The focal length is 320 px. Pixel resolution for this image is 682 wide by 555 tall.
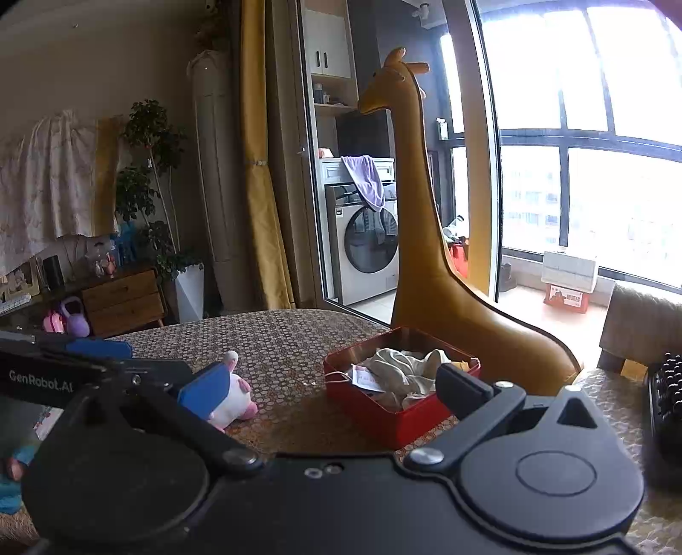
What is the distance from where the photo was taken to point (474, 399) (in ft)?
0.337

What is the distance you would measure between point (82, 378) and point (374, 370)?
0.348 m

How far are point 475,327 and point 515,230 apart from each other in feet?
6.148

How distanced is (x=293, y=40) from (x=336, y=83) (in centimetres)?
81.2

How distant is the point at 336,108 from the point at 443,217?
1297mm

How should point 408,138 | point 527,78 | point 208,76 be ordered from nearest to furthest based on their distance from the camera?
1. point 408,138
2. point 208,76
3. point 527,78

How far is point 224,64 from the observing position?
1.469 meters

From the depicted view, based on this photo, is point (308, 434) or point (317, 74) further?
point (317, 74)

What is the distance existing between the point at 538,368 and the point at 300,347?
0.524 meters

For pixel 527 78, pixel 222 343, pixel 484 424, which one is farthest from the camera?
pixel 527 78

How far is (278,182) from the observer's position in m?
1.716

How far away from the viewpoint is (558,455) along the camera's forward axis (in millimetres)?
51

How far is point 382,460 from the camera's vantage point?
0.194ft

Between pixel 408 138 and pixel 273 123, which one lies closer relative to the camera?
pixel 408 138

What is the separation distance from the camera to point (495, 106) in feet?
2.551

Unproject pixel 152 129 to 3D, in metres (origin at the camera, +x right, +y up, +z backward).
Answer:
(-1.080, 0.965, -1.478)

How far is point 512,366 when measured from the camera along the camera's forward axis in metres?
0.637

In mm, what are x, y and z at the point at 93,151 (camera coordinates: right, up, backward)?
(-1517, 882, -1423)

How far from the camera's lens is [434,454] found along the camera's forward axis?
6.0 centimetres

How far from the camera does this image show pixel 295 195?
1708 mm

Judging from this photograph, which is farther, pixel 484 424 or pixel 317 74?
pixel 317 74

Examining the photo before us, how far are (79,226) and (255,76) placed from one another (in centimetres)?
137.1

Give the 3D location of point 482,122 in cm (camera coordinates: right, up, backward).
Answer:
(45.0, 51.7, -79.4)
